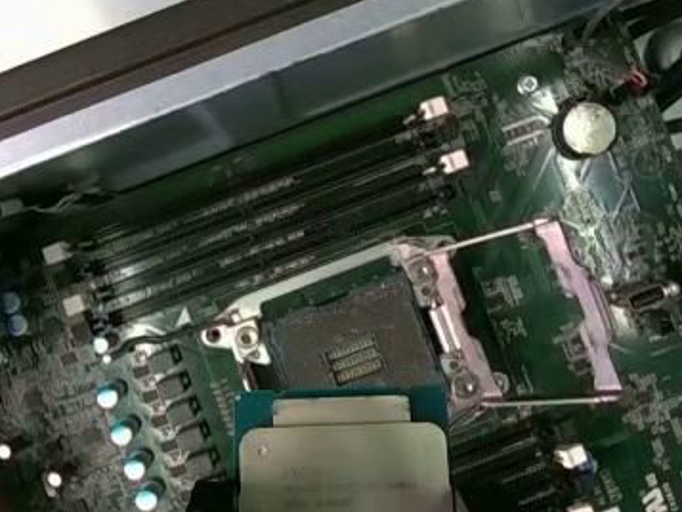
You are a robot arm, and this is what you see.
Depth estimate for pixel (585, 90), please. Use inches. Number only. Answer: 11.4
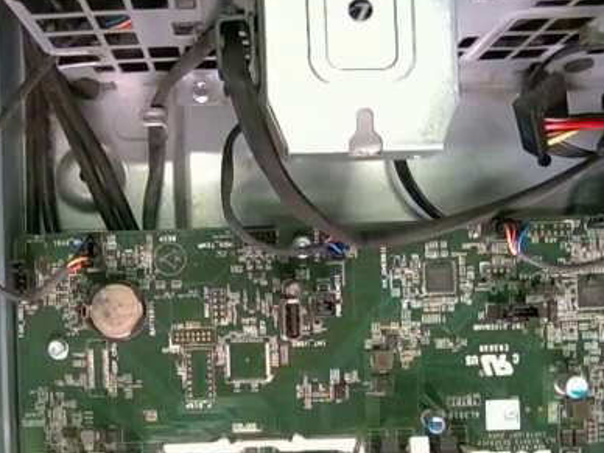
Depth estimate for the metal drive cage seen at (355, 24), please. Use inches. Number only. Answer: 6.3
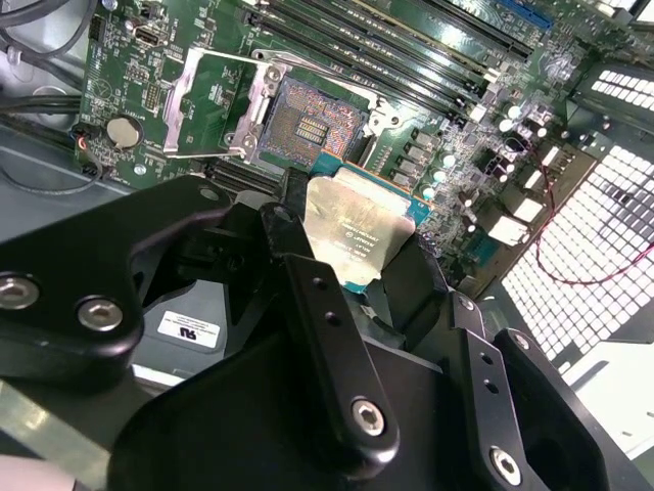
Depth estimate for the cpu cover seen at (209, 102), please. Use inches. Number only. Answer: 10.2
